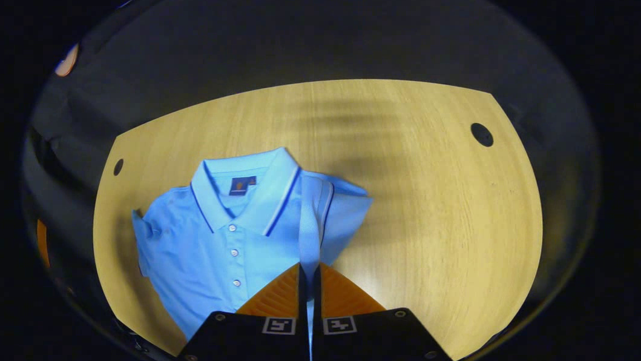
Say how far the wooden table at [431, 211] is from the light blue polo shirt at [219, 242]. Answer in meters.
Approximately 0.281 meters.
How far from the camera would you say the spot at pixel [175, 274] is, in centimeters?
About 20.1 centimeters from the camera.
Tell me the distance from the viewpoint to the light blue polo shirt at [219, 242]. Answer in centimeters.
The depth is 21.7 centimeters.
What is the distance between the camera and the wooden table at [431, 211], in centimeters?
It's about 22.1 centimeters away.
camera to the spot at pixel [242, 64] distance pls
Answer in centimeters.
Somewhere near 25.5 centimeters.
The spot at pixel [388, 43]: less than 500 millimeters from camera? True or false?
True.
